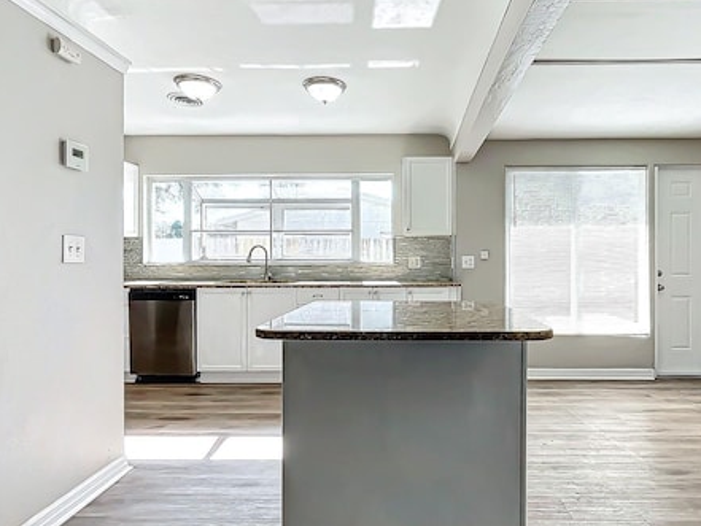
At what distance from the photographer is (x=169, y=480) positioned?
10.0ft

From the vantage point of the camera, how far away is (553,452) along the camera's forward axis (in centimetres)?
330

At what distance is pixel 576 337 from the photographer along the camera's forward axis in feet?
17.8

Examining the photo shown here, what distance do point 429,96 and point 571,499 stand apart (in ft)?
9.67

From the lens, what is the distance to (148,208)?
6130 millimetres

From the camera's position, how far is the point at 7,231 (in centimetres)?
236

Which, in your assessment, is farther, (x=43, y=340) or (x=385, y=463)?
(x=43, y=340)

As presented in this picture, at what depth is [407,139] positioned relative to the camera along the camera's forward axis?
5.76 m

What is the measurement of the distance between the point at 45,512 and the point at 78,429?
403 millimetres

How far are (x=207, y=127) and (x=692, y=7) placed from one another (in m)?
4.15

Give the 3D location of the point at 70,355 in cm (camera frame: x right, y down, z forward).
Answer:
(-126, 42, 279)

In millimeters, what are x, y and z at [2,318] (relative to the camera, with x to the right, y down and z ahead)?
(-1292, 210, 2335)

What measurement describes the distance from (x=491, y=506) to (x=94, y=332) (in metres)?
2.04

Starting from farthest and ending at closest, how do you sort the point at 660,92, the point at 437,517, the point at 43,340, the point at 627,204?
the point at 627,204 → the point at 660,92 → the point at 43,340 → the point at 437,517

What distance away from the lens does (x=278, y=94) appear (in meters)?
4.44

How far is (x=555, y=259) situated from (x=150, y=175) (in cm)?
404

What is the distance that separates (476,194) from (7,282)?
4.09 metres

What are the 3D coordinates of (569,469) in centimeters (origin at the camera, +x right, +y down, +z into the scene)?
(116, 109, 302)

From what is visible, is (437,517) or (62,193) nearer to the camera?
(437,517)

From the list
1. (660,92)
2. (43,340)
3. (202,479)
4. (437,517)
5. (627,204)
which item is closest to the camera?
(437,517)

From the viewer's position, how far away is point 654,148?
5.38 m

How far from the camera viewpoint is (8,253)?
2.38 meters
